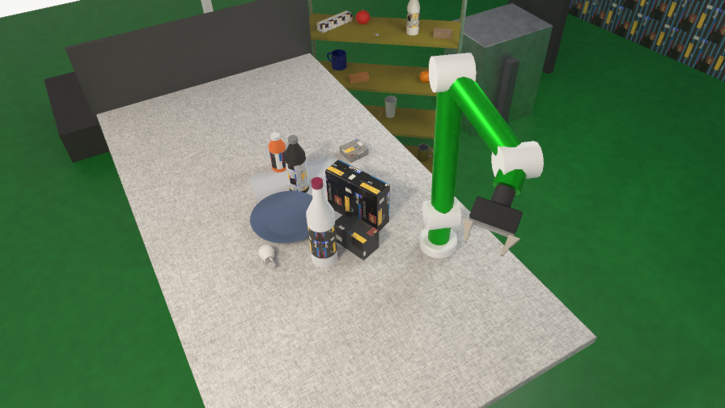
Prompt: is the camera less than 0.88 meters away from the bulb seen at (267, 255)
Write 1 for yes and 0 for no.
Response: 0

Prompt: Compute the depth of the box seen at (356, 235) in camera coordinates. Reply in plain English.
Response: 1.57 meters.

Prompt: What is the distance between the camera and the bottle seen at (321, 227)? Reply in plain English.
Response: Depth: 1.46 meters.

Prompt: Is the plate seen at (281, 217) further away from the camera than point (425, 74)? Write 1 for yes and 0 for no.
Response: 0

